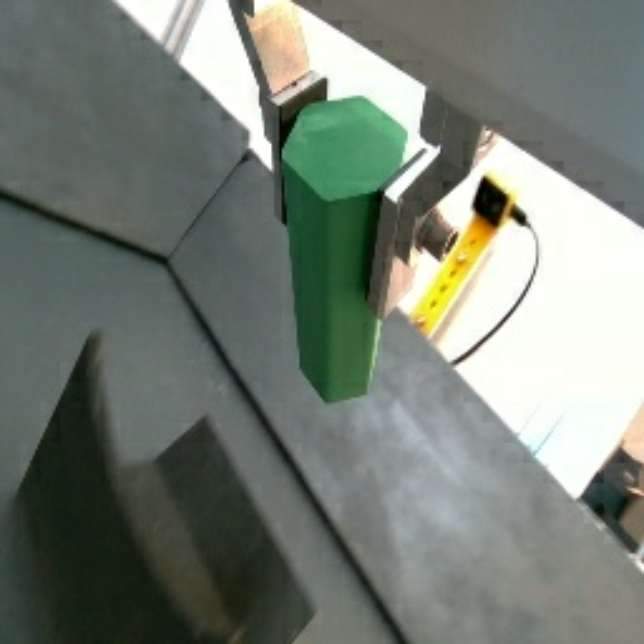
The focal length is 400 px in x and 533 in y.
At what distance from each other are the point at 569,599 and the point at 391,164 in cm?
35.8

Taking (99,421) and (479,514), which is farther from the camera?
(479,514)

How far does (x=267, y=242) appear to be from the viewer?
1.721ft

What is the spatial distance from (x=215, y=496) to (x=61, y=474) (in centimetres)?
9.2

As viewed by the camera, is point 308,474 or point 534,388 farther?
point 534,388

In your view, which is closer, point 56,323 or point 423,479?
point 56,323

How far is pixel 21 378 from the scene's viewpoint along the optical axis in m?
0.24

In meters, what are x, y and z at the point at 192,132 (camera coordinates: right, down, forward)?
(-0.167, -0.199, 0.538)

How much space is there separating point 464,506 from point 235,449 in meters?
0.21

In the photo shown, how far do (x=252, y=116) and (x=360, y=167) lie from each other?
2.313 ft

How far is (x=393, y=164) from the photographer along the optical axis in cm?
11.9

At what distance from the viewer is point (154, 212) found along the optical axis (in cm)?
48.4

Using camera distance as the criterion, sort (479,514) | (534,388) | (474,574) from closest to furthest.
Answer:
(474,574)
(479,514)
(534,388)

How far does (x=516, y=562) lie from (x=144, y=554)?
327mm

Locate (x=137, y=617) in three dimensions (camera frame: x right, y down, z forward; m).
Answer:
(-0.065, 0.081, 0.144)

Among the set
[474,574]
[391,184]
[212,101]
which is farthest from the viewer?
[212,101]

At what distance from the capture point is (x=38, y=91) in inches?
14.70

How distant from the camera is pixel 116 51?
444 mm

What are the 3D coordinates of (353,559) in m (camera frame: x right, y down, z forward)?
(0.034, 0.152, 0.339)

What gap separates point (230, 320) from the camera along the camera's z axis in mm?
454

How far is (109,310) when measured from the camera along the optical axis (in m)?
0.35

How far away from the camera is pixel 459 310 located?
55.4 centimetres

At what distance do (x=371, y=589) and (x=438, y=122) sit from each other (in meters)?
0.31
